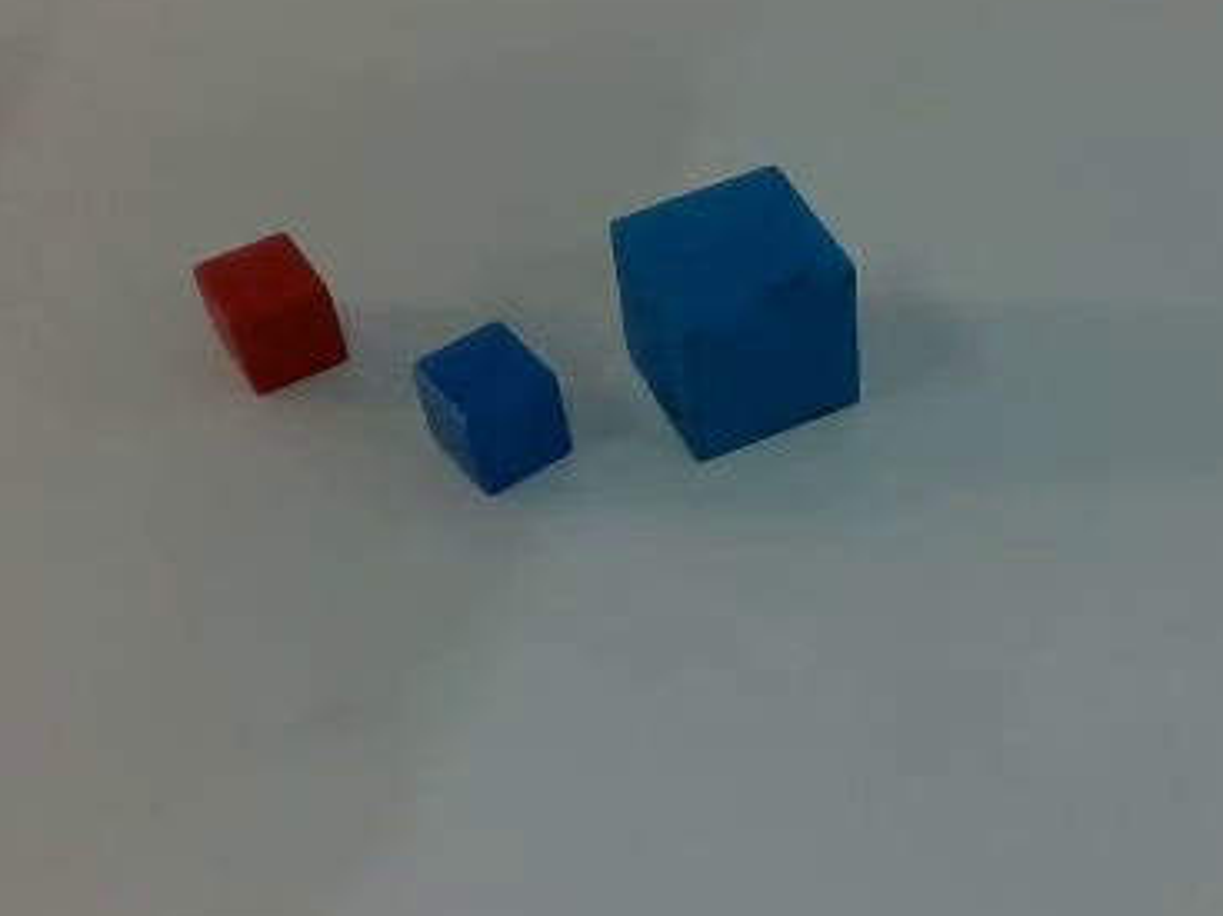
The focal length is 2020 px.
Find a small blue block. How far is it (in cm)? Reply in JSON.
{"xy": [494, 408], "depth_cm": 52.7}
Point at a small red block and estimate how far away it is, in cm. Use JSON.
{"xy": [274, 314], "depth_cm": 55.9}
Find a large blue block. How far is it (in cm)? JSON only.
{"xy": [731, 314], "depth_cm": 51.3}
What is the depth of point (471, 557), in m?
0.529
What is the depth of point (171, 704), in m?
0.503
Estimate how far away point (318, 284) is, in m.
0.563
